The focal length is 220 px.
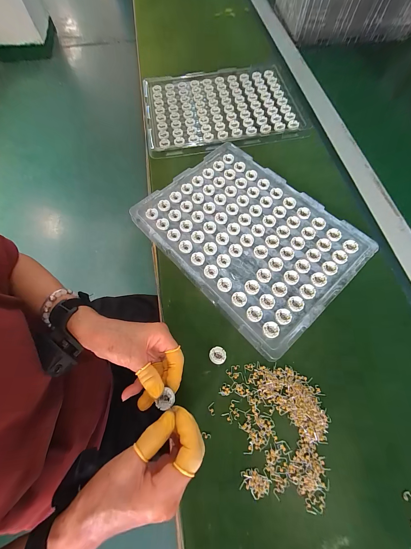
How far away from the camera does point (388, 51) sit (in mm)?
665

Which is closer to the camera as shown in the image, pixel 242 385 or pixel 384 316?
pixel 242 385

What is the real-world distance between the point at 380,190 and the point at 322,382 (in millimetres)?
370

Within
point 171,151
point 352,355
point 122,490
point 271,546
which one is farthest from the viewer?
point 171,151

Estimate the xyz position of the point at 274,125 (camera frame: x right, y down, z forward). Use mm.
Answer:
(151, -323, 473)

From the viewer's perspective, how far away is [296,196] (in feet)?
1.295

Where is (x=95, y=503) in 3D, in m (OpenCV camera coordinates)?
(-0.094, 0.195, 0.185)

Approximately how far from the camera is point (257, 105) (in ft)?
1.635

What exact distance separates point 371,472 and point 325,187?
443 mm

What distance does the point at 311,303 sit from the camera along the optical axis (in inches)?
12.78

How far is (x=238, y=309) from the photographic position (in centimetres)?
32.4

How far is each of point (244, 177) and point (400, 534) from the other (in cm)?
52.0

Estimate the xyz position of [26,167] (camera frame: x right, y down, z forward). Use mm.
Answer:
(-1247, -743, 1519)

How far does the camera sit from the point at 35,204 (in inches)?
57.67

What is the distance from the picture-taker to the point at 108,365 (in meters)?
0.405

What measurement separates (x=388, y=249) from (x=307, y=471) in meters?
0.341

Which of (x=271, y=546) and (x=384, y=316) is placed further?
(x=384, y=316)

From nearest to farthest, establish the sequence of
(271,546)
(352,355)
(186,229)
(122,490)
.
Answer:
(122,490)
(271,546)
(352,355)
(186,229)

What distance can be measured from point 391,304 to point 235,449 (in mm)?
304

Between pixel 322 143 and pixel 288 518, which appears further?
pixel 322 143

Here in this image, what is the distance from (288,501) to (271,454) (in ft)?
0.147

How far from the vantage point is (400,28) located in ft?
2.020

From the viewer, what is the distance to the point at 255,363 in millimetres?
305
